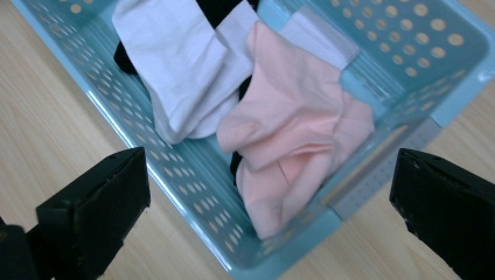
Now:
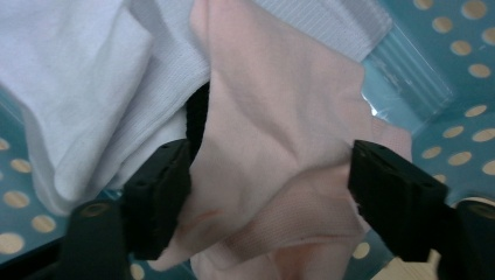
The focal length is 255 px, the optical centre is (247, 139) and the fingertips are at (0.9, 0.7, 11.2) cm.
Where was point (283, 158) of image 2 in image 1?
[289, 102]
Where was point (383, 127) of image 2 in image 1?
[351, 99]
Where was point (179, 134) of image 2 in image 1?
[233, 106]
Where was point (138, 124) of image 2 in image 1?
[212, 98]
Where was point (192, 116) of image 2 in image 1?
[241, 93]
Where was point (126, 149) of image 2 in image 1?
[204, 112]
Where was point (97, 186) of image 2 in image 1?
[186, 130]
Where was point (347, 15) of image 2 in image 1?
[331, 45]
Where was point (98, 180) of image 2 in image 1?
[188, 127]
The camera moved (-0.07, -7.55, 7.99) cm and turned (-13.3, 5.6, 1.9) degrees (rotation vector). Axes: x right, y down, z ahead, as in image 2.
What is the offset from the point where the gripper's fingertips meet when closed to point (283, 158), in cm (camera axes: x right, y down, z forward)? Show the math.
Match in image 1: (289, 102)
Lens distortion: small
With the camera's turn undone = (289, 102) rotated by (13.3, -5.6, -1.9) degrees = (263, 38)
Disparity in y = 38 - 158 = -120 px
Pixels from centre = 38 - 139 = -101 px
Depth = (focal length * move down - pixels from centre * move ahead) / disparity = (255 * (-7.55) - (-101) * 7.99) / (-120) = (-1925.25 - (-806.99)) / (-120) = -1118.26 / (-120) = 9.3 cm
Right of the camera = (x - centre x) * depth / focal length = (283 - 247) * 9.3 / 255 = 1.3 cm
Down from the camera = (y - centre y) * depth / focal length = (158 - 139) * 9.3 / 255 = 0.7 cm
Offset = (right, down, depth) - fingertips = (1.3, 0.7, 9.3) - (0.9, 0.7, 11.2) = (0.4, 0.0, -1.9) cm
Is that point where the fingertips would close? yes
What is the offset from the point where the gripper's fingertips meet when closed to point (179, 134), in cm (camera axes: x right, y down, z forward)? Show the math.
Match in image 1: (233, 106)
Lens distortion: small
With the camera's turn undone = (233, 106) rotated by (13.3, -5.6, -1.9) degrees = (204, 43)
Disparity in y = 43 - 134 = -91 px
Pixels from centre = 43 - 139 = -96 px
Depth = (focal length * move down - pixels from centre * move ahead) / disparity = (255 * (-7.55) - (-96) * 7.99) / (-91) = (-1925.25 - (-767.04)) / (-91) = -1158.21 / (-91) = 12.7 cm
Right of the camera = (x - centre x) * depth / focal length = (179 - 247) * 12.7 / 255 = -3.4 cm
Down from the camera = (y - centre y) * depth / focal length = (134 - 139) * 12.7 / 255 = -0.2 cm
Offset = (right, down, depth) - fingertips = (-3.4, -0.2, 12.7) - (0.9, 0.7, 11.2) = (-4.3, -0.9, 1.5) cm
Is that point where the fingertips would close? no
